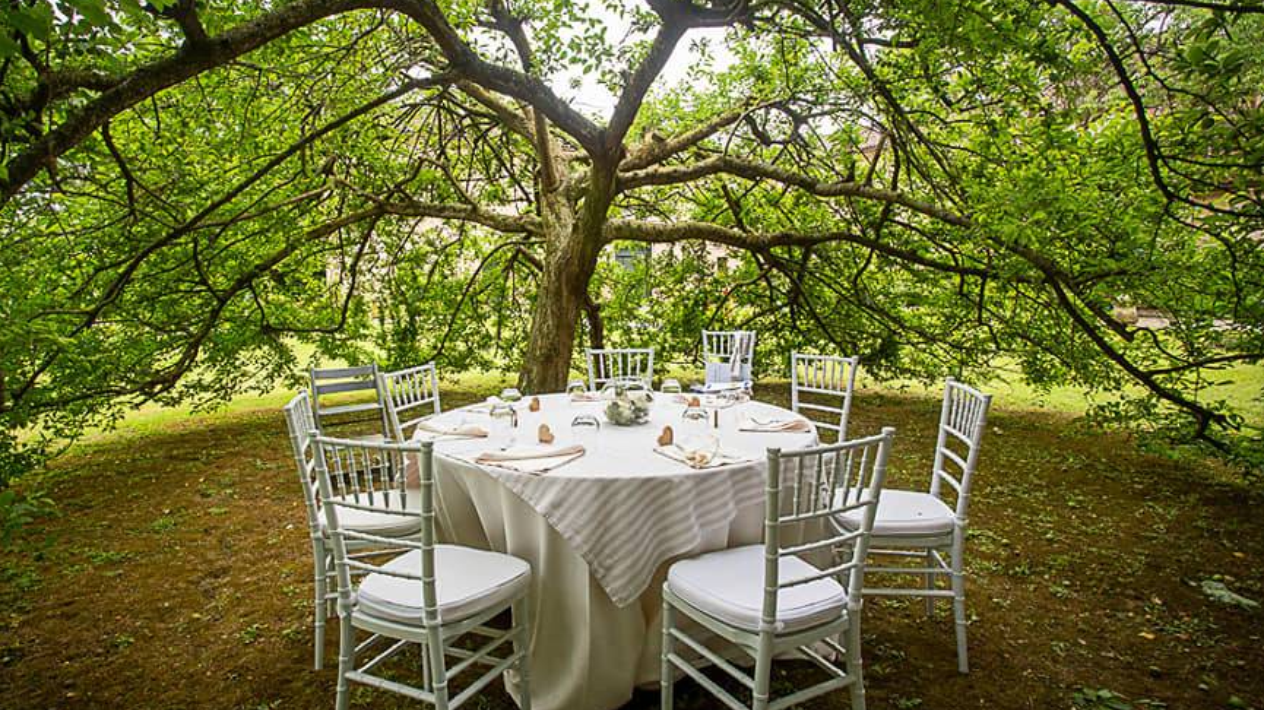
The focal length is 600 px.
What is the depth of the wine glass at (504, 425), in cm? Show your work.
Edge pixels: (503, 401), (503, 449)
True size ≈ 24.5 cm
Size in the image = 449 - 401 = 48 px
Depth = focal length * true size / size in the image = 600 * 24.5 / 48 = 306.2 cm
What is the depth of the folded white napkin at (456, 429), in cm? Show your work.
Edge pixels: (416, 429), (489, 431)
True size ≈ 35.9 cm
Size in the image = sqrt((489 - 416)^2 + (431 - 429)^2) = 73 px
Depth = focal length * true size / size in the image = 600 * 35.9 / 73 = 295.1 cm
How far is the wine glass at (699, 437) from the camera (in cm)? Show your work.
Edge pixels: (697, 406), (697, 468)
True size ≈ 27.8 cm
Size in the image = 468 - 406 = 62 px
Depth = focal length * true size / size in the image = 600 * 27.8 / 62 = 269.0 cm
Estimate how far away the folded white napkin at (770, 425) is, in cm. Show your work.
Edge pixels: (738, 426), (811, 423)
True size ≈ 36.9 cm
Size in the image = sqrt((811 - 738)^2 + (426 - 423)^2) = 73 px
Depth = focal length * true size / size in the image = 600 * 36.9 / 73 = 303.3 cm
